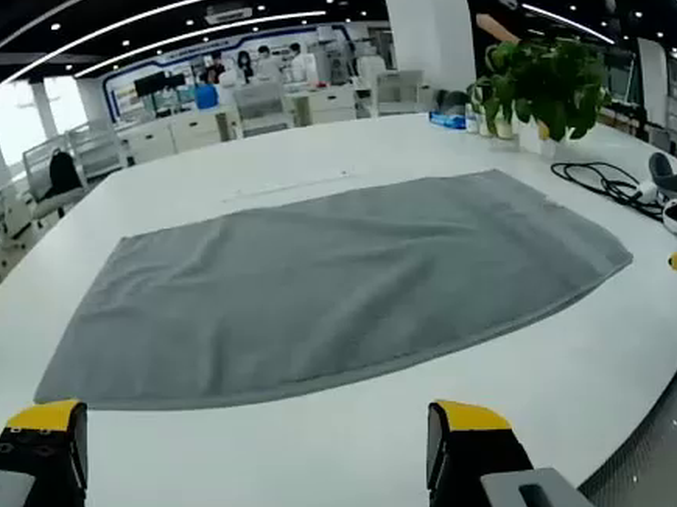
[request] which of the towel near (329, 285) and the surface at (142, 86) does the camera see from farther away
Return JSON.
[reply] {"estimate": "surface at (142, 86)"}
[request] which of the surface at (403, 67) and the surface at (242, 42) does the camera see from farther away
Return JSON.
[reply] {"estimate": "surface at (242, 42)"}
[request] which of the surface at (394, 479) and the surface at (417, 333) does the camera see from farther away
Return JSON.
[reply] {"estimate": "surface at (417, 333)"}
[request] which of the surface at (100, 318) and the surface at (125, 5) does the camera see from farther away
Return JSON.
[reply] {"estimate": "surface at (125, 5)"}
